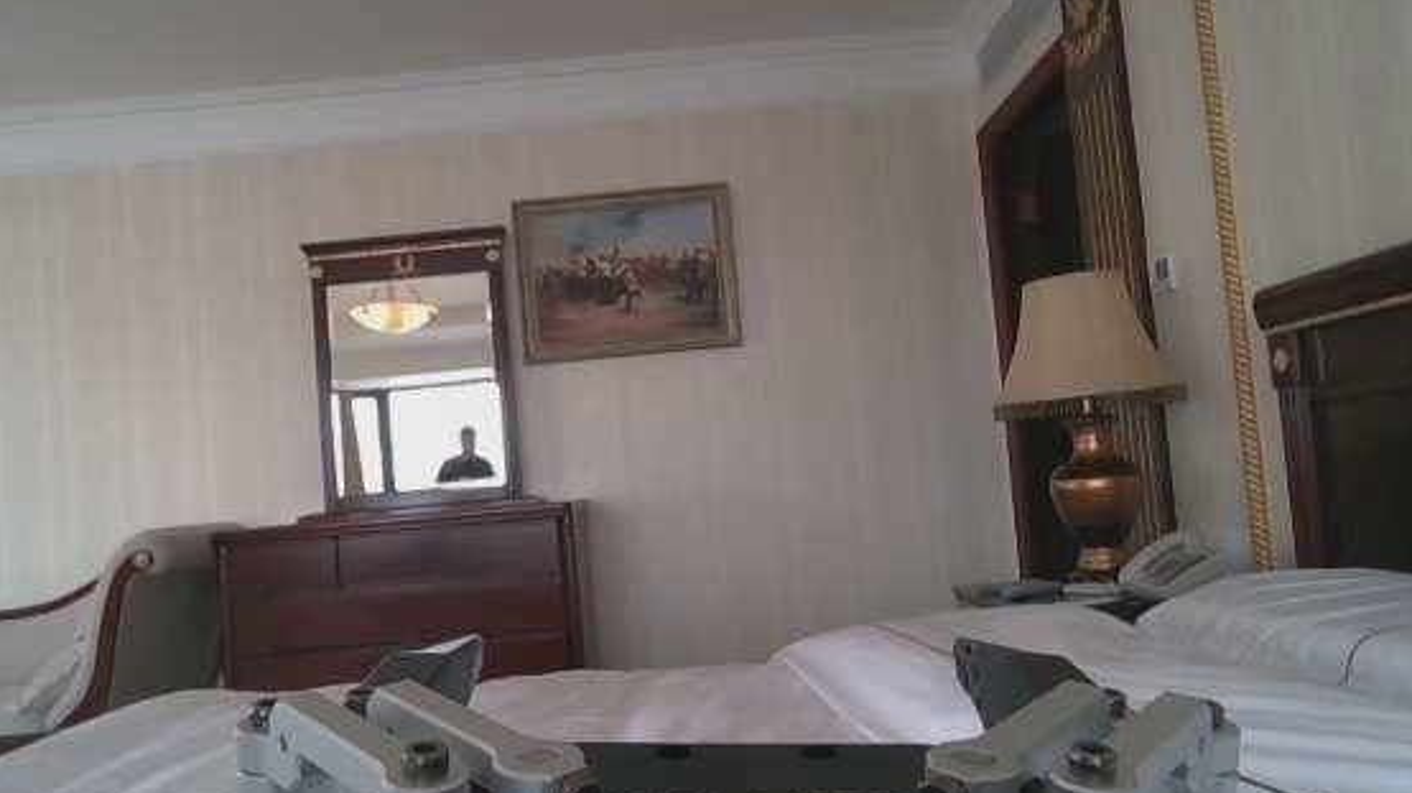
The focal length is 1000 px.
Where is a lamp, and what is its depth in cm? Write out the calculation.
Position in the image: (1084, 350)
Endpoints: (1029, 283), (1141, 501)
Size in pixels = √((1141 − 1029)² + (501 − 283)²) = 245 px
Physical size ≈ 57.3 cm
Depth = focal length × physical size ÷ size in pixels = 1000 × 57.3 ÷ 245 = 233.9 cm
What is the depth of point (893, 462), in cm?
364.3
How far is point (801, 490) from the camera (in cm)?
363.8
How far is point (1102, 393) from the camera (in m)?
2.219
